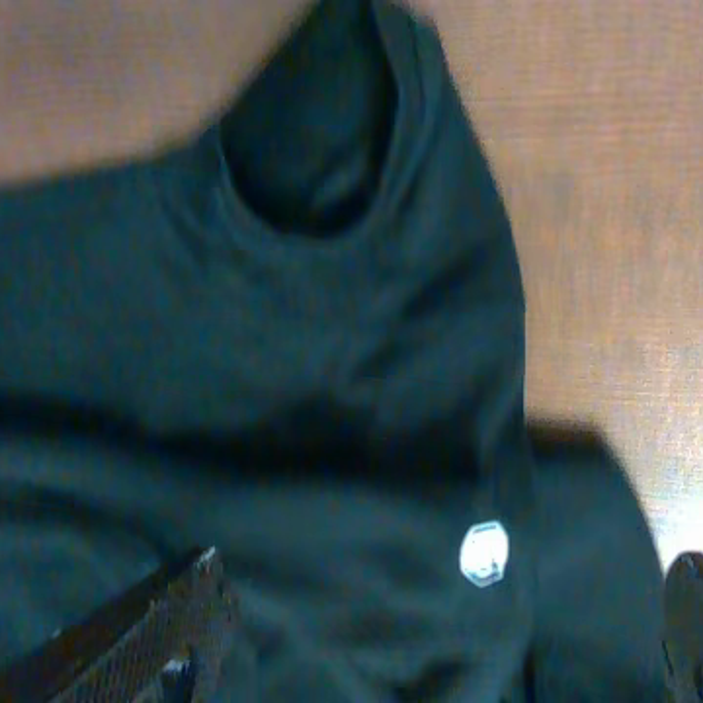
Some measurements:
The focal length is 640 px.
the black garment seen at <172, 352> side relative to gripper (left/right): left
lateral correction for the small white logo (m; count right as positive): 0.018
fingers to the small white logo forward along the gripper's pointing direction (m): 0.152
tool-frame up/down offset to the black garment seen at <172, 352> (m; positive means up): -0.061
